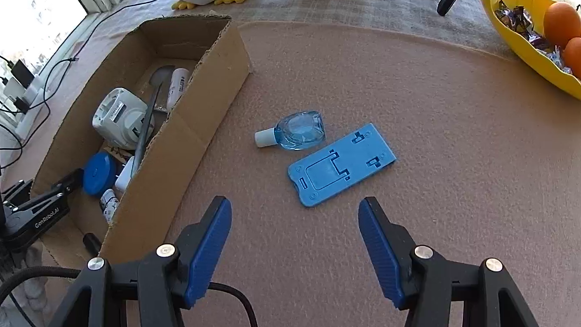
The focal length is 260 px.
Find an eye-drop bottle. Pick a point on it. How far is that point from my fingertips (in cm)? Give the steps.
Where the fingertips would meet: at (296, 205), depth ≈ 12.9 cm
Eye-drop bottle: at (297, 131), depth ≈ 20.0 cm
Forward = object depth - fingertip depth = 20.0 - 12.9 = 7.1 cm
Right of the fingertips ≈ 0.2 cm
Down from the fingertips ≈ -3.9 cm
Distance = √(forward² + right² + down²) = √(7.1² + 0.2² + (-3.9)²) = 8.1 cm
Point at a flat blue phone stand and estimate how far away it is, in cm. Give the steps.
Position in the image: (340, 166)
Opposite edges: (296, 188), (384, 141)
Size in pixels = √((384 - 296)² + (188 - 141)²) = 100 px
Physical size ≈ 7.6 cm
Depth = focal length × physical size / size in pixels = 260 × 7.6 / 100 = 19.8 cm
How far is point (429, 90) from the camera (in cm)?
21.2
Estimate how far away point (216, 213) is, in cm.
9.7
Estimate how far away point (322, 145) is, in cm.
20.2
